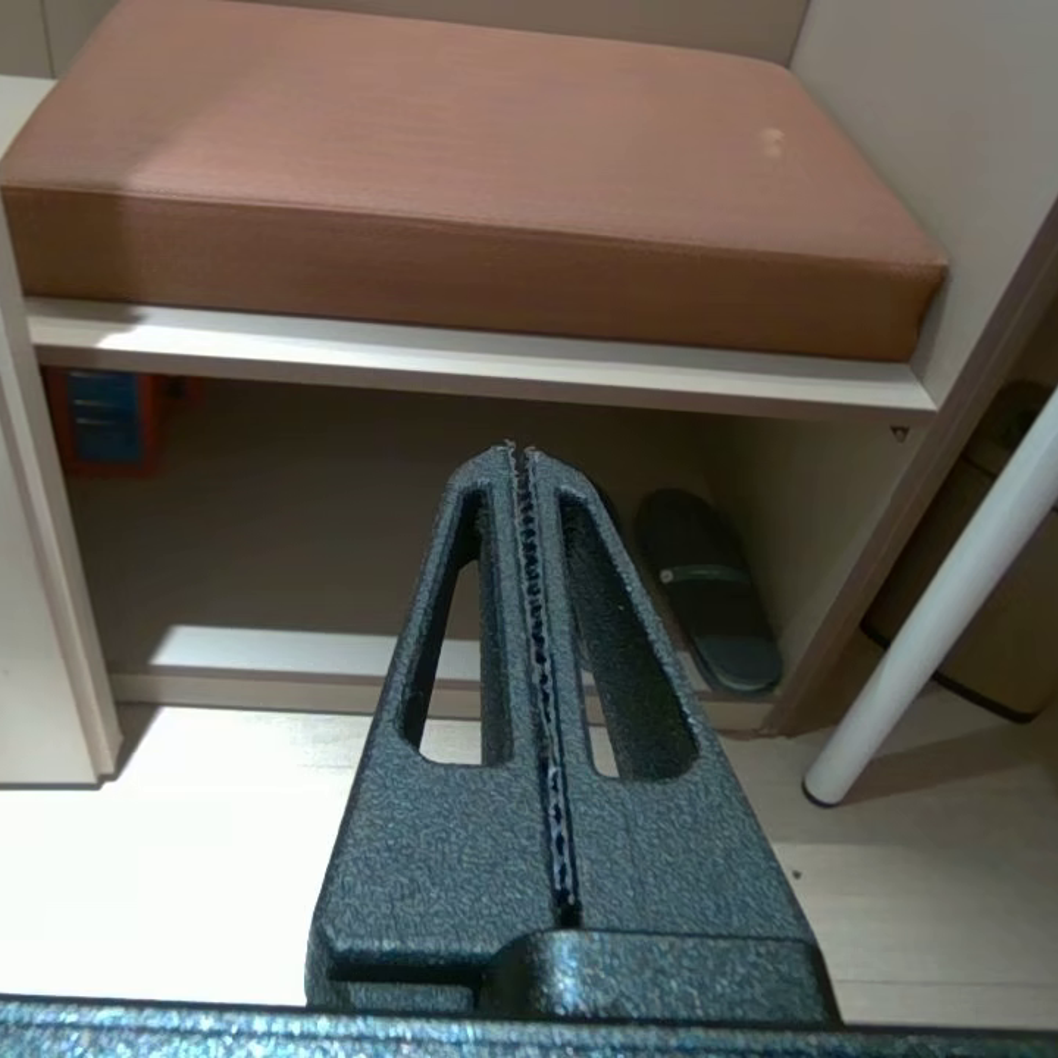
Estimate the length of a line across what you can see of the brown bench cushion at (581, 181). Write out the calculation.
Real size ≈ 67.4 cm
Endpoints: (19, 138), (901, 206)
Size in the image = sqrt((901 - 19)^2 + (206 - 138)^2) = 885 px
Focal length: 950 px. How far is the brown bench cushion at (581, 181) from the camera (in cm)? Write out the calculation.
Depth = focal length * real size / size in the image = 950 * 67.4 / 885 = 72.4 cm
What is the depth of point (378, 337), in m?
0.707
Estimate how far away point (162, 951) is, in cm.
79.3
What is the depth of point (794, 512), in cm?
93.5
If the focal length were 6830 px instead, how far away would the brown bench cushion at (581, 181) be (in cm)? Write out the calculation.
Depth = focal length * real size / size in the image = 6830 * 67.4 / 885 = 520.2 cm
